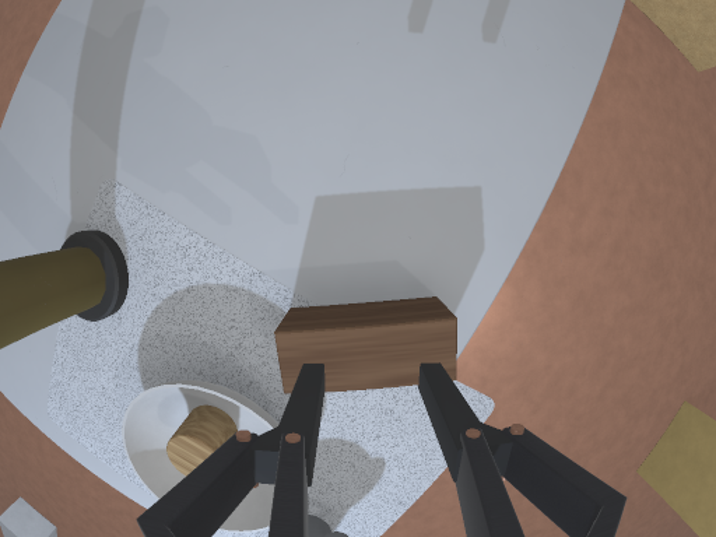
What's the z-distance of the block at pixel (368, 343) from the camera in millimeters? It's about 239 mm away.
Roughly how far is the block at pixel (368, 343) from pixel (238, 199) in the actual scene in millimeters? I get 161 mm.
Guess how far the cylinder at pixel (199, 437) is from the lens. (in millimeters) It's 261 mm away.
What's the camera's distance to pixel (395, 60) in millimeters? Estimated at 271 mm.
Is pixel (238, 199) more distant from the camera than 600 mm? Answer yes or no. no
How far is pixel (685, 414) from where the picture was taken in millimeters? 1010 mm or so.
